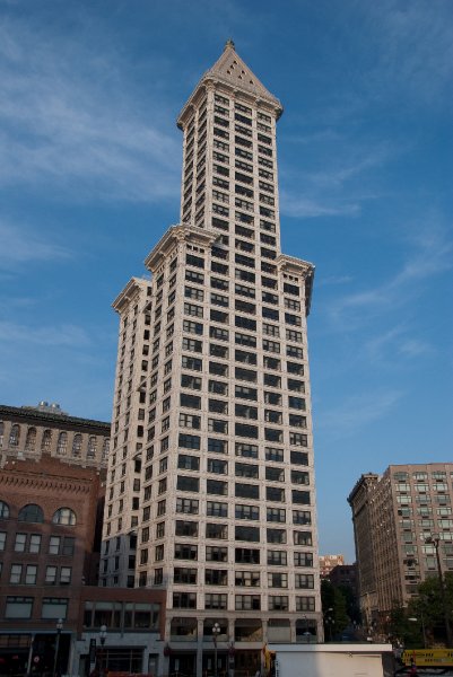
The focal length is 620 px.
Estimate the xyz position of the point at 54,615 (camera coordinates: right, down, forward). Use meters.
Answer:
(-16.29, 26.31, 58.94)

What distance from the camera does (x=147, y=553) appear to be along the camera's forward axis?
248ft

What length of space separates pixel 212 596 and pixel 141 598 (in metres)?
8.33

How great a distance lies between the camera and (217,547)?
73062mm

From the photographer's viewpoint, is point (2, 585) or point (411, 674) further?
point (2, 585)

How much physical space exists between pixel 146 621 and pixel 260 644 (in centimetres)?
1385

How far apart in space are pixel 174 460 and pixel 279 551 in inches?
694

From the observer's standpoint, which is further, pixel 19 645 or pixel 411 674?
pixel 19 645

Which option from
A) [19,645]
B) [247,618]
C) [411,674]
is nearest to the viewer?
[411,674]

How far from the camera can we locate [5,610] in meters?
56.3

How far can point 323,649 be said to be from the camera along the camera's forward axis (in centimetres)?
3591

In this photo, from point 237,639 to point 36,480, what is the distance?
30544 millimetres

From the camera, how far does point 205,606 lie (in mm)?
69875

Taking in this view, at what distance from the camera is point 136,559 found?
260 feet

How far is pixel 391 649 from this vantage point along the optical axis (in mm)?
37750

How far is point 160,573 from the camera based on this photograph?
71.2m

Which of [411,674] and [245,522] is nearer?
[411,674]

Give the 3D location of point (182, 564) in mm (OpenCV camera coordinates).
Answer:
(-4986, 25631, 70312)

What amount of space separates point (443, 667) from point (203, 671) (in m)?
29.9

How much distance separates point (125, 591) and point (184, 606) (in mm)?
6843

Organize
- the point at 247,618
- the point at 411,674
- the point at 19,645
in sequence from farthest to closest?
the point at 247,618
the point at 19,645
the point at 411,674

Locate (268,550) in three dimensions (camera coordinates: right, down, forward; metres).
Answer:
(5.14, 26.04, 76.38)

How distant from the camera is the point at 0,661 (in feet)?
183
